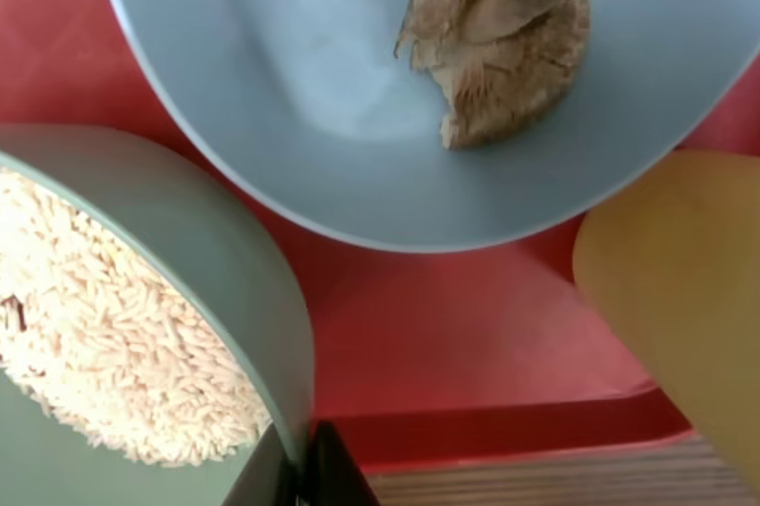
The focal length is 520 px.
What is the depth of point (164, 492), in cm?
14.7
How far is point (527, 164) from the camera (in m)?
0.12
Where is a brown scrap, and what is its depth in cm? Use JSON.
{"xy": [495, 49], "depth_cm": 11.1}
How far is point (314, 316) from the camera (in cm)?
16.6
